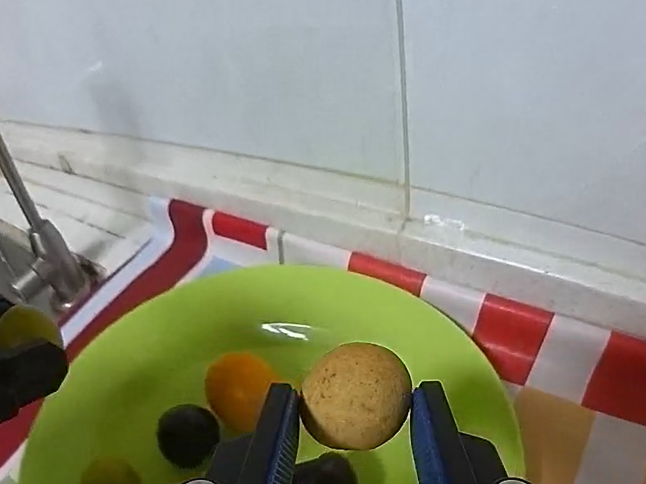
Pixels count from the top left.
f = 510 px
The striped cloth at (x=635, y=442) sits 19.2cm from the camera.
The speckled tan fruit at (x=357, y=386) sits 11.2cm from the camera.
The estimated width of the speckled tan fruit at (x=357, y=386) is 2.5cm.
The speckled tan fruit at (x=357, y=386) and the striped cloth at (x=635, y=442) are 15.8cm apart.
